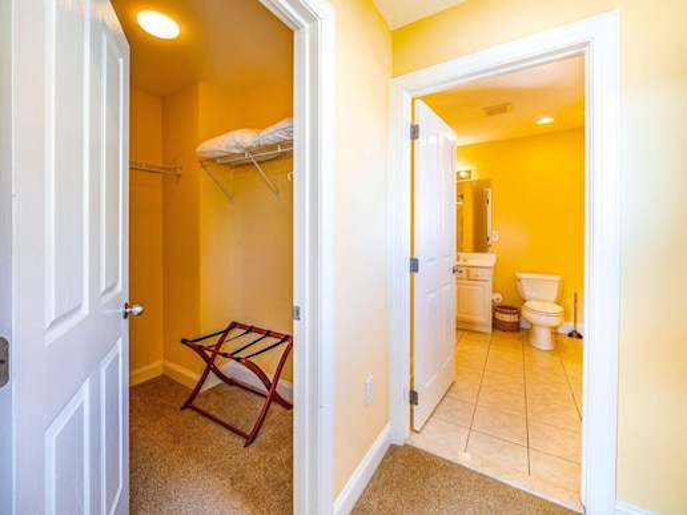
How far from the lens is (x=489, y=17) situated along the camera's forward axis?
4.86ft

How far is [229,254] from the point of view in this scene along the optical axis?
2419 mm

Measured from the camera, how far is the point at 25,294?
506 millimetres

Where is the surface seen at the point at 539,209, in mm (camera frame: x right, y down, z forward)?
(2365, -582, 3759)

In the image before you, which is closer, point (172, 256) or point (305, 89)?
point (305, 89)

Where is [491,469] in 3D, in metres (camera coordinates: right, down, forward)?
(0.76, 1.09, 1.58)

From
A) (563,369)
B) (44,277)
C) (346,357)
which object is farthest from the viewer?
(563,369)

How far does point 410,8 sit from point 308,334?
171cm

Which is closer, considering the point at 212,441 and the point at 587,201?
the point at 587,201

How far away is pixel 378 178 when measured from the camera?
1.61m

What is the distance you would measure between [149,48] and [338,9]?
4.35ft

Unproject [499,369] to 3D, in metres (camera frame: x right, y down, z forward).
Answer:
(1.38, 1.00, 2.75)

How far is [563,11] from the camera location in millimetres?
1329

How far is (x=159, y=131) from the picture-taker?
7.72 feet

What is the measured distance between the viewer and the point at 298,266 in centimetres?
113

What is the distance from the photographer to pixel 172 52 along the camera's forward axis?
1.82 metres

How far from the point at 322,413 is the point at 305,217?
28.8 inches

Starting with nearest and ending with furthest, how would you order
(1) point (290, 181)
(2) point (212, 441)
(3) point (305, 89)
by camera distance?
(3) point (305, 89)
(2) point (212, 441)
(1) point (290, 181)

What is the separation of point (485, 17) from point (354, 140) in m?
0.92

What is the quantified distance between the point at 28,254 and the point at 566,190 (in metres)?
4.44

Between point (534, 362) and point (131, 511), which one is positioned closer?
point (131, 511)

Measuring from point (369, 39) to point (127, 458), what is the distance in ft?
6.81

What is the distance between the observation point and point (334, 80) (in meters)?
1.17
